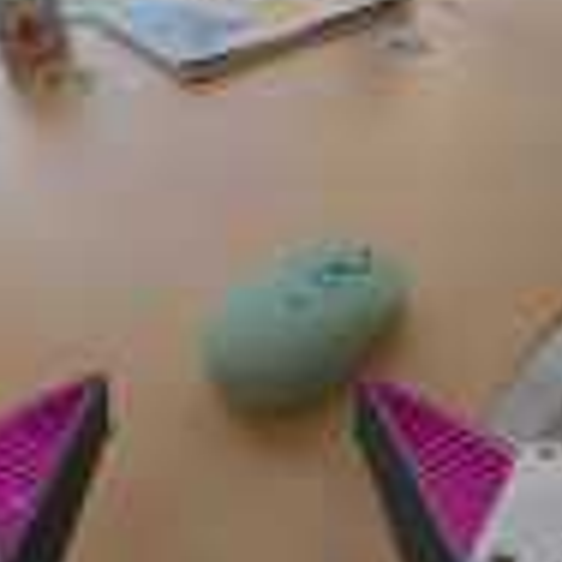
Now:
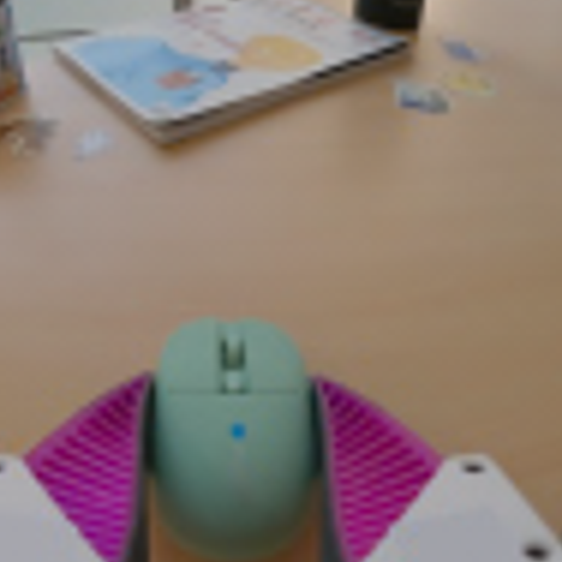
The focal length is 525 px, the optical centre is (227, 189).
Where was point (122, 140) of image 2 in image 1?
[153, 80]
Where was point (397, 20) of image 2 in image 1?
out of view
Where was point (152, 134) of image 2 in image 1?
[178, 73]
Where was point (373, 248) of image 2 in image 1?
[358, 148]
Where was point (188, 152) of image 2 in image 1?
[209, 87]
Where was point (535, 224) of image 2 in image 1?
[502, 134]
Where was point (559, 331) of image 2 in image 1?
[518, 212]
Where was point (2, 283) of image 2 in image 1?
[60, 184]
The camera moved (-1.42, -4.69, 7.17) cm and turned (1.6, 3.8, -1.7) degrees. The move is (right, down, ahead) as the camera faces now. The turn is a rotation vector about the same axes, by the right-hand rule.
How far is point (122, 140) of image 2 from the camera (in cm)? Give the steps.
In image 1: (153, 80)
Lens distortion: small
With the camera's turn undone = (153, 80) rotated by (-1.6, -3.8, 1.7) degrees = (121, 91)
Disparity in y = 91 - 140 = -49 px
Pixels from centre = 91 - 189 = -98 px
Depth = (focal length * move down - pixels from centre * move ahead) / disparity = (525 * (-4.69) - (-98) * 7.17) / (-49) = (-2462.25 - (-702.66)) / (-49) = -1759.59 / (-49) = 35.9 cm
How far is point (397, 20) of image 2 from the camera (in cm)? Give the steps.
In image 1: out of view, so can't triangulate
Estimated depth ~ 53.1 cm
